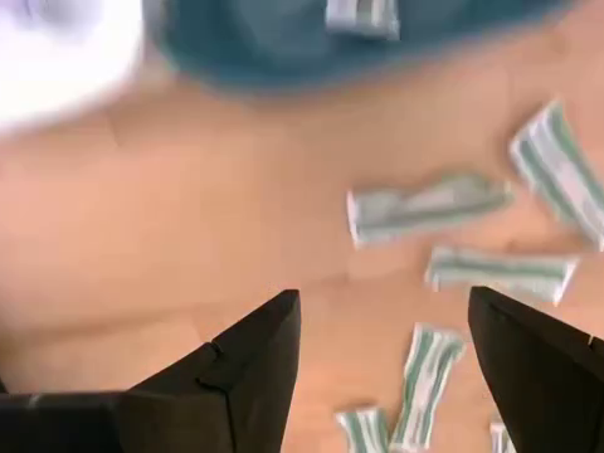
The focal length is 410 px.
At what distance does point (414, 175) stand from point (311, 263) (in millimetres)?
71

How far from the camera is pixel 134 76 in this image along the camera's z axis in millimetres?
194

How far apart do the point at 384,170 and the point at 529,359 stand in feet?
0.46

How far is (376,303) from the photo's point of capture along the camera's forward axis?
0.23m

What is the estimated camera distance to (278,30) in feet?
0.60

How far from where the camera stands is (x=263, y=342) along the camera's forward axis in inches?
2.97

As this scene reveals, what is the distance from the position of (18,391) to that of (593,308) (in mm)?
340

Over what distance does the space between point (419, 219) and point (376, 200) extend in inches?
0.99

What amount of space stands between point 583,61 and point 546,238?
0.09m

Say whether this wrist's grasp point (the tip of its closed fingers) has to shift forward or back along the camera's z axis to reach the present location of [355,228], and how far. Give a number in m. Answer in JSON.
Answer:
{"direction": "forward", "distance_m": 0.104}

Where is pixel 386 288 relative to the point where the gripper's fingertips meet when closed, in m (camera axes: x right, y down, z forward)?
(0.026, 0.014, 0.114)

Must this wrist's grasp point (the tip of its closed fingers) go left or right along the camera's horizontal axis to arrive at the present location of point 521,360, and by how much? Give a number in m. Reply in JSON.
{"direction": "right", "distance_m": 0.021}

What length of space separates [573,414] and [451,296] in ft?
0.55

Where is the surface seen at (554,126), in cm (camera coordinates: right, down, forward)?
(12.7, -5.1, 19.2)

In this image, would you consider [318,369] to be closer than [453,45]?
No

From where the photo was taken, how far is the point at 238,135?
202mm

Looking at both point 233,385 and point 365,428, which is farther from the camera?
point 365,428

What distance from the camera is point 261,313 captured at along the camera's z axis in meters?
0.09

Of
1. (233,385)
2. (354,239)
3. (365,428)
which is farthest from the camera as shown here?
(365,428)

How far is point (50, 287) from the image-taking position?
23.1 centimetres

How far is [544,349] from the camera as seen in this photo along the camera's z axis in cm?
6.7

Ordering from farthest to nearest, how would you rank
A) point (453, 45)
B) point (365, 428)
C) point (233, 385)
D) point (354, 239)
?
point (365, 428), point (354, 239), point (453, 45), point (233, 385)

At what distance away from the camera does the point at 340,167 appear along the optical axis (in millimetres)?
204

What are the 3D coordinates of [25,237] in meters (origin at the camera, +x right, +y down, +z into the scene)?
(-0.141, 0.006, 0.223)

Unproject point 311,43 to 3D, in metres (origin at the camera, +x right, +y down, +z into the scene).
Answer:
(0.005, -0.083, 0.185)

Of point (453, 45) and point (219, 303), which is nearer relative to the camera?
point (453, 45)

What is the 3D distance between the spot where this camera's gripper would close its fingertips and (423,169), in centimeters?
11.3
